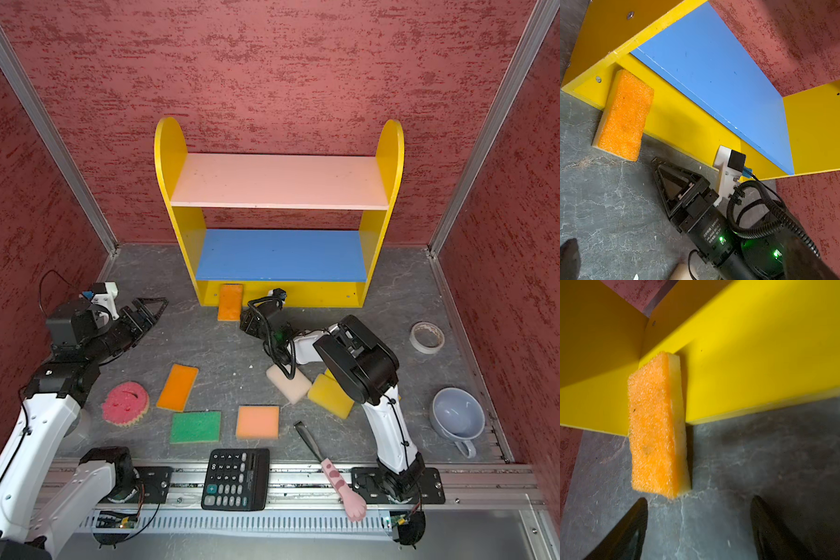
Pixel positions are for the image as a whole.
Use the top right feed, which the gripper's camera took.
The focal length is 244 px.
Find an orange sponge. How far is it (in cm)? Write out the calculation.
Location: (624, 115)
Endpoints: (613, 154), (638, 78)
Span in the image = √((638 - 613)² + (154 - 78)²) = 80 px
Real span ≈ 12.3 cm
Distance from the camera = focal length × real span / span in the image = 244 × 12.3 / 80 = 37.5 cm
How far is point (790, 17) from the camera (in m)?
0.572
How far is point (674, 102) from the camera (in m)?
0.503
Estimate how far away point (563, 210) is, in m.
0.293
